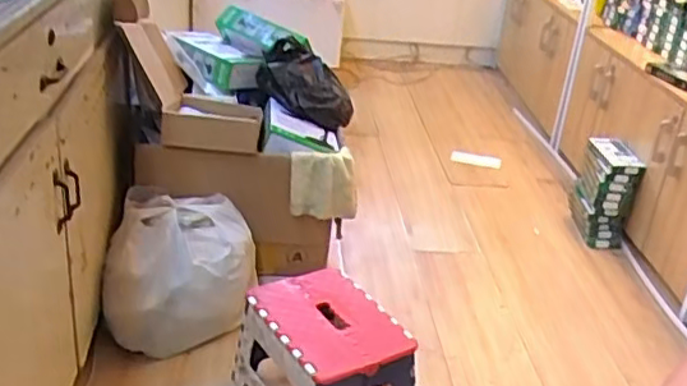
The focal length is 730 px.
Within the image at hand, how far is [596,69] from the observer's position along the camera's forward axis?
2.168 meters

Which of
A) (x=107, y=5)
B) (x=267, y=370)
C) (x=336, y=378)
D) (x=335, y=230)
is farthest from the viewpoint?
(x=335, y=230)

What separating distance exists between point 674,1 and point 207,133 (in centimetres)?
128.8

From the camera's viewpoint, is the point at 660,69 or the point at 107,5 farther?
the point at 660,69

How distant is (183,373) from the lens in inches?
56.41

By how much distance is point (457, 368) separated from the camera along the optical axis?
1.489m

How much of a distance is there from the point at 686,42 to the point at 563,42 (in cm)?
66.0

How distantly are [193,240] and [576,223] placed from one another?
3.531ft

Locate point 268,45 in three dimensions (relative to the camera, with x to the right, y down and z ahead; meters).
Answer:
(-0.216, -0.426, 2.093)

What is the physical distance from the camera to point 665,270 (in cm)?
176.5

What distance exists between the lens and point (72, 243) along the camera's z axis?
1.245 m

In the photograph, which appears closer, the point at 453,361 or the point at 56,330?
the point at 56,330

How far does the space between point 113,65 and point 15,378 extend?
767mm

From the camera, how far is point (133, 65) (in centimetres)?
168.3

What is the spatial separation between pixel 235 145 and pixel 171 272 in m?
0.348

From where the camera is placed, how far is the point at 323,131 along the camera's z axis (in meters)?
1.811

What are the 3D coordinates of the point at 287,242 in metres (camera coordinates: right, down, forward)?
(-0.131, 0.116, 1.710)

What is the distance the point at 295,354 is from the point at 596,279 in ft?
3.421

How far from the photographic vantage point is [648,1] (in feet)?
6.764

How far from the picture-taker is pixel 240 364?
138.6cm

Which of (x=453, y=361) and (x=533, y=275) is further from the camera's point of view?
(x=533, y=275)

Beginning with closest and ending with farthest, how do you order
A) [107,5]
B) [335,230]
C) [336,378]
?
[336,378], [107,5], [335,230]

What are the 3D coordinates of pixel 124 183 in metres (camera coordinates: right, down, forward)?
(-0.497, -0.022, 1.645)
